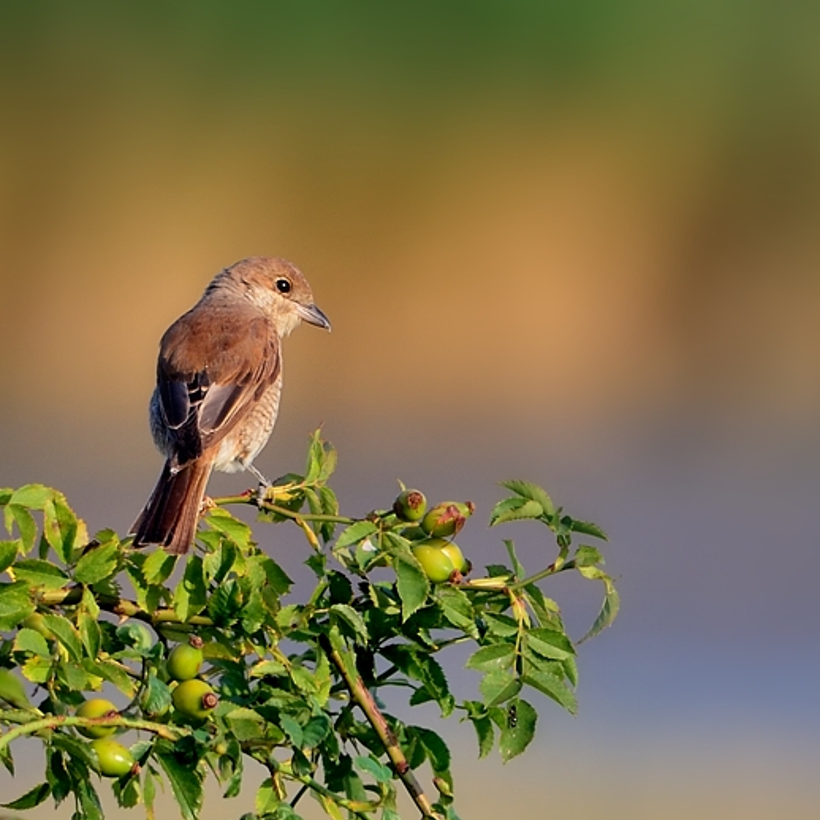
Question: Which is further off, the spot at pixel (377, 632) or the bird at (219, 390)?
Answer: The bird at (219, 390).

Question: Tell me the distance from the viewpoint to the spot at pixel (125, 627).
Answer: 0.870 m.

Question: Let me check the distance from the bird at (219, 390) to the spot at pixel (540, 632).
Answer: 0.529 m.

Question: depth of the spot at pixel (83, 607)
Answer: 0.866 m.

Question: Along the viewing direction, how far away is the spot at pixel (540, 632)?
Answer: 0.868 m.

